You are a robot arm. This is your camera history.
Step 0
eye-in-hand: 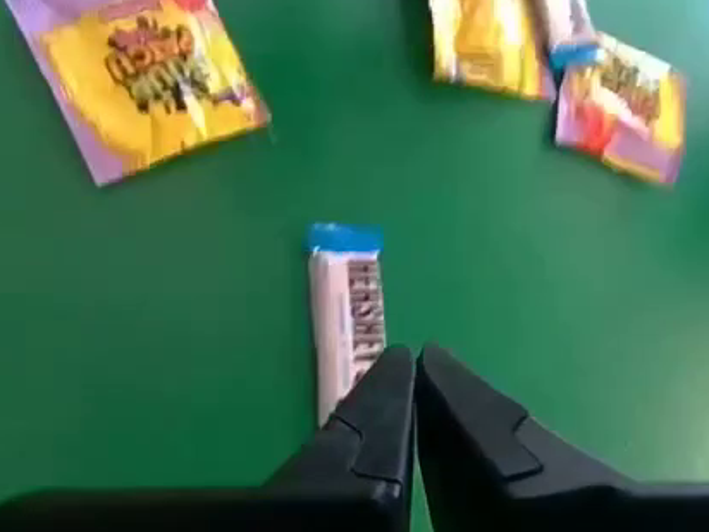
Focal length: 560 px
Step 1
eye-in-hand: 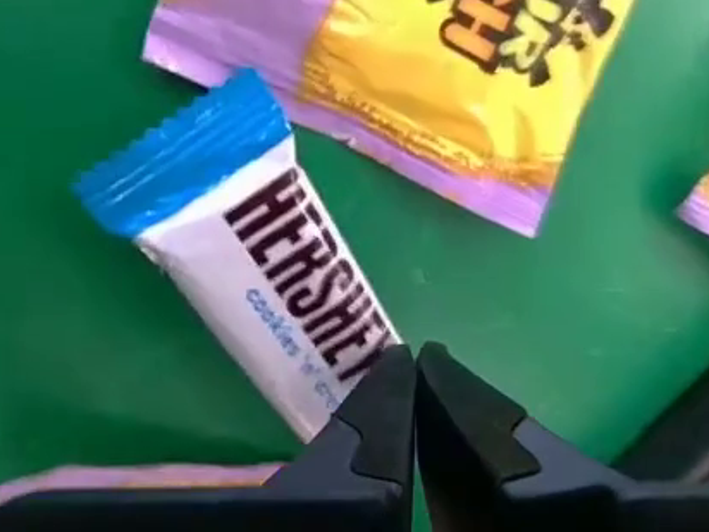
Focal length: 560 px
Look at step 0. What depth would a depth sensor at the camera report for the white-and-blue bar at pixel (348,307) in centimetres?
23.0 centimeters
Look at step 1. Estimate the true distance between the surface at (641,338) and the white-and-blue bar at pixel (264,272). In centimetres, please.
11.5 centimeters
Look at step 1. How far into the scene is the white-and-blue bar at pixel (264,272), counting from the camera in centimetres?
9.4 centimeters
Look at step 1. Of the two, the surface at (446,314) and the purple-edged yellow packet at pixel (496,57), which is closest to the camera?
the purple-edged yellow packet at pixel (496,57)
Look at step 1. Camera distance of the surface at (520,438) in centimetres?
6.7 centimeters
